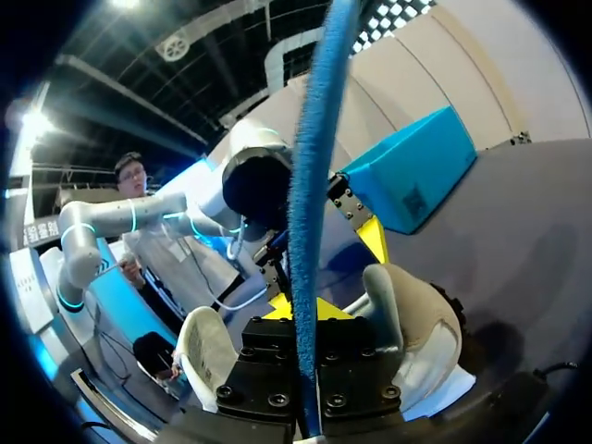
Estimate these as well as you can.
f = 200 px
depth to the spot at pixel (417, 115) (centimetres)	166.8
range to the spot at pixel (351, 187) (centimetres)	40.7
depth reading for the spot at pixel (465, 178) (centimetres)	29.6
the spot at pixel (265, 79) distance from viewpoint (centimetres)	457.1
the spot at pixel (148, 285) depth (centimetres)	192.1
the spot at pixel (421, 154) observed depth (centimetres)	28.8
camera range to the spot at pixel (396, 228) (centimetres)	34.0
